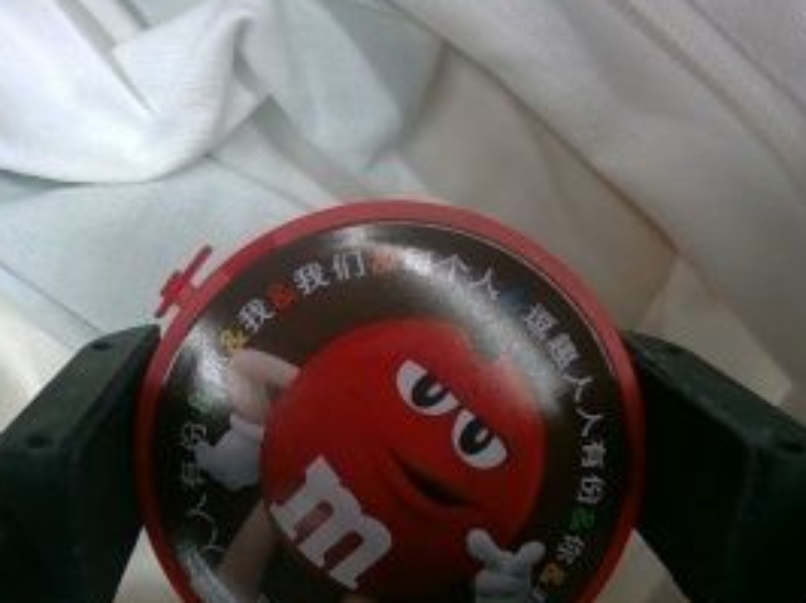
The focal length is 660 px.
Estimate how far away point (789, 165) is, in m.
0.09
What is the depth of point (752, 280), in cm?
10.2
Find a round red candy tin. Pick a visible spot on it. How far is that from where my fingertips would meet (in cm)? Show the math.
Where the fingertips would meet: pixel (368, 377), depth ≈ 11.2 cm
Round red candy tin: pixel (392, 446), depth ≈ 6.8 cm
Ahead = object depth - fingertip depth = 6.8 - 11.2 = -4.4 cm
Right of the fingertips ≈ -0.1 cm
Down from the fingertips ≈ 0.4 cm
Total distance = √(ahead² + right² + down²) = √((-4.4)² + (-0.1)² + 0.4²) = 4.4 cm
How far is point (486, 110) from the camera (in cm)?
14.9
